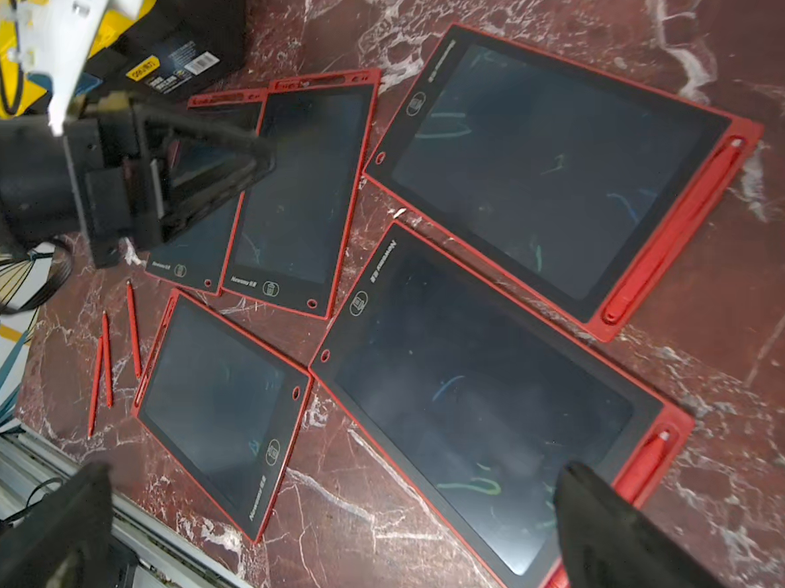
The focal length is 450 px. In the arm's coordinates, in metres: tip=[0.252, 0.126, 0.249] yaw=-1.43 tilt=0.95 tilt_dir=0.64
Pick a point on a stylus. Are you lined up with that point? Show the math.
Stylus: at (721, 163)
Where the gripper would land if lowered straight down: (538, 427)
Error right in the picture ≈ 0.118 m
Error up in the picture ≈ 0.137 m
Picture right, in the arm's axes = (cos(yaw), sin(yaw)) = (cos(-1.43), sin(-1.43)) = (0.140, -0.990)
Picture up, in the arm's axes = (-sin(yaw), cos(yaw)) = (0.990, 0.140)
Move = error right · picture right + error up · picture up = 0.118 · (0.140, -0.990) + 0.137 · (0.990, 0.140) = (0.152, -0.098) m
Goal = tip + move = (0.252, 0.126) + (0.152, -0.098) = (0.404, 0.028) m
Distance to move = √(0.152² + (-0.098)²) = 0.181 m
Lined up (within 0.02 m)? 0.181 ≥ 0.02, so no
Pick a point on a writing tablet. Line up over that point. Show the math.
Writing tablet: at (223, 392)
Where the gripper would land if lowered straight down: (538, 427)
Error right in the picture ≈ -0.286 m
Error up in the picture ≈ 0.018 m
Picture right, in the arm's axes = (cos(yaw), sin(yaw)) = (cos(-1.43), sin(-1.43)) = (0.140, -0.990)
Picture up, in the arm's axes = (-sin(yaw), cos(yaw)) = (0.990, 0.140)
Move = error right · picture right + error up · picture up = -0.286 · (0.140, -0.990) + 0.018 · (0.990, 0.140) = (-0.022, 0.286) m
Goal = tip + move = (0.252, 0.126) + (-0.022, 0.286) = (0.230, 0.412) m
Distance to move = √((-0.022)² + 0.286²) = 0.287 m
Lined up to begin with (within 0.02 m)? 0.287 ≥ 0.02, so no
